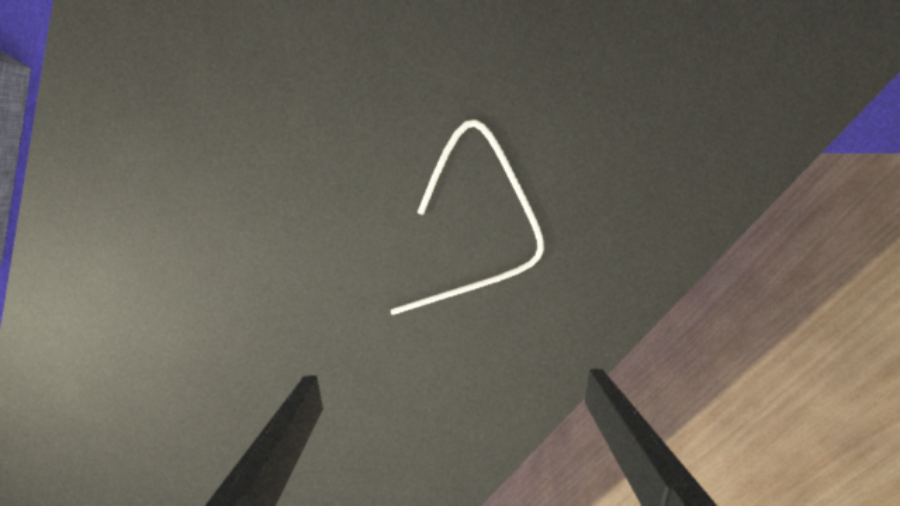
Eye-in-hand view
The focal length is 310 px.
Prompt: Is the spot at (487, 146) on the left or right of the gripper as seen in the photo?
Response: right

Prompt: To have my jaws aim straight at the spot at (487, 146), which way in my camera view: up or down?
Response: up

Prompt: tool tip to the spot at (452, 260), distance please
(in inches) Number only.
Response: 8.1

Prompt: Before grasping the spot at (467, 256), does the gripper need to go left? Yes or no?
Response: no

